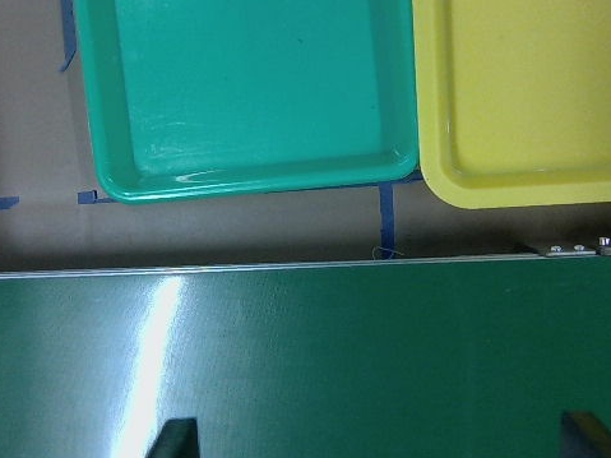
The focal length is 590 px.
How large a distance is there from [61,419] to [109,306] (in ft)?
0.300

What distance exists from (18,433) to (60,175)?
19.8 centimetres

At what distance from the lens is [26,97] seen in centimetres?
48.7

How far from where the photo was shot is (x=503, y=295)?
0.380 metres

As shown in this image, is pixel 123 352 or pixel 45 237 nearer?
pixel 123 352

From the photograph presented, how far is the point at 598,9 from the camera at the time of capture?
1.359ft

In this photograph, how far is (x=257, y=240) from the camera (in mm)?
472

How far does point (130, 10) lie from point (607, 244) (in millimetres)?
386

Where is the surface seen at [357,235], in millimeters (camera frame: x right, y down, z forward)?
(41, 5, 460)

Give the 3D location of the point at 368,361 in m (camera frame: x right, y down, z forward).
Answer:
(0.042, 0.089, 0.399)

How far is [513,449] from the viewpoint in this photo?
39.1 cm

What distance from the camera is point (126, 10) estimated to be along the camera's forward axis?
1.521 feet

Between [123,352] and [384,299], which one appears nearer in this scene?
[384,299]

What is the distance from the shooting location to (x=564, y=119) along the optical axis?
42.6 centimetres

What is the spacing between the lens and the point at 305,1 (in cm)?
44.3

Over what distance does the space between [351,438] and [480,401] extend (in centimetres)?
9.0

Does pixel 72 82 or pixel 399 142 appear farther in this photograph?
pixel 72 82

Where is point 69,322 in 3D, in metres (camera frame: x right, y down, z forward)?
(-0.165, 0.065, 0.426)

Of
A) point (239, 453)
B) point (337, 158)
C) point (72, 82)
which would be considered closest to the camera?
point (239, 453)

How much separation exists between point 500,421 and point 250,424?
0.169m

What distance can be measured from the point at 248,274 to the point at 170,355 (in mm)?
80

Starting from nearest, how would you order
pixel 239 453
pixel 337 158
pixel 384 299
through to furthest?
pixel 384 299 → pixel 239 453 → pixel 337 158

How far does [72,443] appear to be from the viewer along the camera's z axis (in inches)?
17.15
